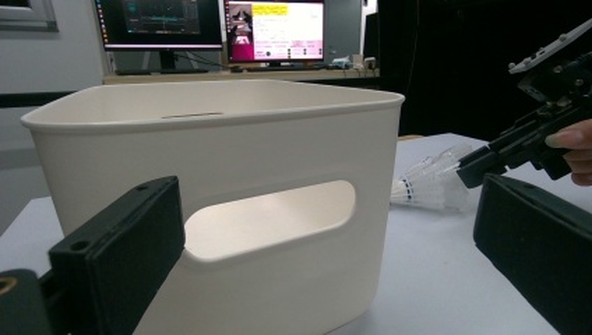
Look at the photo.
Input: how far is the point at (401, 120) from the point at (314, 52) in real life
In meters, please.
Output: 0.754 m.
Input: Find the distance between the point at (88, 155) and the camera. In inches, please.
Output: 4.0 in.
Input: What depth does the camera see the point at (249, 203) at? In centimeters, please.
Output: 36.6 cm.
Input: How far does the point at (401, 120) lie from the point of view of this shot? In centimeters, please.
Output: 157.4 cm.
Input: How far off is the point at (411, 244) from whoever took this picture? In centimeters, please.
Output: 29.0 cm.
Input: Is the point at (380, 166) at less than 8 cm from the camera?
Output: No.
